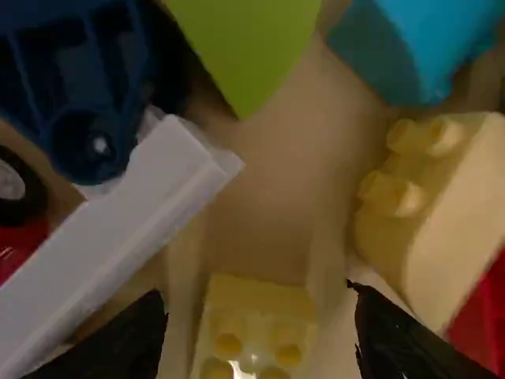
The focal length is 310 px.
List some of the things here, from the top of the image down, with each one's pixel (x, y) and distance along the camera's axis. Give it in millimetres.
1. lime green toy block: [248, 48], 59 mm
2. dark blue plastic toy: [78, 77], 58 mm
3. white rectangular block: [175, 171], 54 mm
4. red toy car: [24, 197], 80 mm
5. yellow toy block: [430, 220], 68 mm
6. yellow toy block: [248, 328], 83 mm

